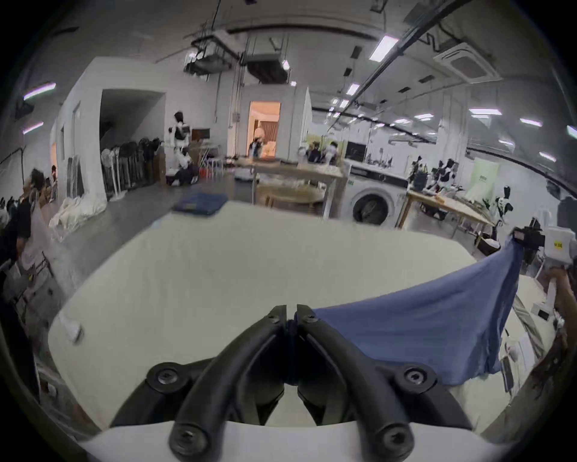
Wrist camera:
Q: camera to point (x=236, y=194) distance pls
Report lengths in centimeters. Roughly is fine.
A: 290
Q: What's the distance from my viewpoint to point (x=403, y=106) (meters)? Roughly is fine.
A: 5.49
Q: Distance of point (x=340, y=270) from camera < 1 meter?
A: yes
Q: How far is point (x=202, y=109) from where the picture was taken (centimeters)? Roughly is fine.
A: 422
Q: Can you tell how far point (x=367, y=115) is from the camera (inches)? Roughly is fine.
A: 247
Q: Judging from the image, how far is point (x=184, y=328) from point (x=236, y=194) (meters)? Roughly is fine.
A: 2.81
